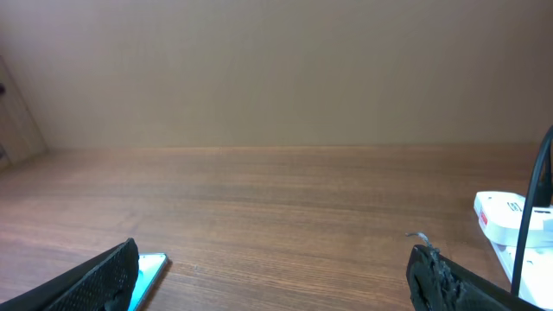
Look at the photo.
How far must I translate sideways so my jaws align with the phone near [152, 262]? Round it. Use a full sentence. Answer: For the fingers to line up with the phone near [152, 262], the hand should shift 6 inches to the left.
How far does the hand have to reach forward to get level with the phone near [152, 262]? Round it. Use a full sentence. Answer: The along-axis distance from the fingertips to the phone near [152, 262] works out to 8 inches.
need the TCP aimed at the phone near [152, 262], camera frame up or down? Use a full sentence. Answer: Per the wrist feed, pointing the jaws at the phone near [152, 262] needs a move down.
